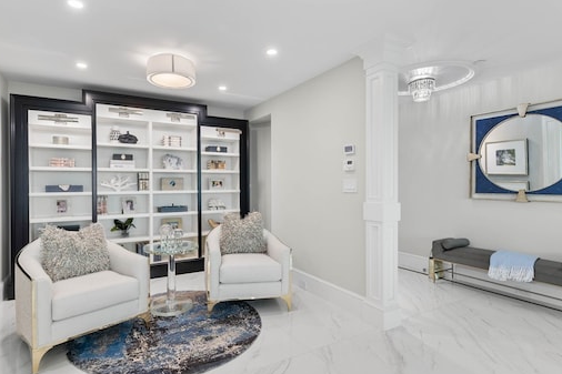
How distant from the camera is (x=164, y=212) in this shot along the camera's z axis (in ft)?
14.4

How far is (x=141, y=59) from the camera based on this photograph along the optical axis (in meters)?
3.06

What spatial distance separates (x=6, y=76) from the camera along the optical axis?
3333 mm

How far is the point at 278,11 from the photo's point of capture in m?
2.33

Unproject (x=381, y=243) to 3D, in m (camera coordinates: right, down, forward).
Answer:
(0.90, 0.52, 2.94)

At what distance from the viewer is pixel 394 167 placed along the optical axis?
3.02 m

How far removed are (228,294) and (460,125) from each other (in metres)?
3.70

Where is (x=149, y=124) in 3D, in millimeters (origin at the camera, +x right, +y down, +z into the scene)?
(-1856, -870, 4220)

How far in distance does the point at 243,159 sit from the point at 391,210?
2632 millimetres

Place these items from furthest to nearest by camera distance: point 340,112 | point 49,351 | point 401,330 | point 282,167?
point 282,167 → point 340,112 → point 401,330 → point 49,351

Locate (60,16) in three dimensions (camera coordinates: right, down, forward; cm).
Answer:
(-167, -129, 221)

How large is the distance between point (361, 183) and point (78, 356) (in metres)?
2.82

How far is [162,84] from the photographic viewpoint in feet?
10.1

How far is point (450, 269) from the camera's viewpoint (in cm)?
439

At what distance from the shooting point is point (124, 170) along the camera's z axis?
403 cm

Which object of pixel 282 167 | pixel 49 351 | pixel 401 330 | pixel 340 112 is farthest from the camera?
pixel 282 167

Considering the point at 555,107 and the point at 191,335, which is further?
the point at 555,107

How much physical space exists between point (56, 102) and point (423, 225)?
5238mm

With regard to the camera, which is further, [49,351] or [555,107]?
[555,107]

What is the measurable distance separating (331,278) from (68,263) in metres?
2.60

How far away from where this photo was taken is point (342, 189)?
339cm

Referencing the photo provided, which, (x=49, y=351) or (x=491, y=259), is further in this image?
(x=491, y=259)

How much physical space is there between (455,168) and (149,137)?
13.9 feet
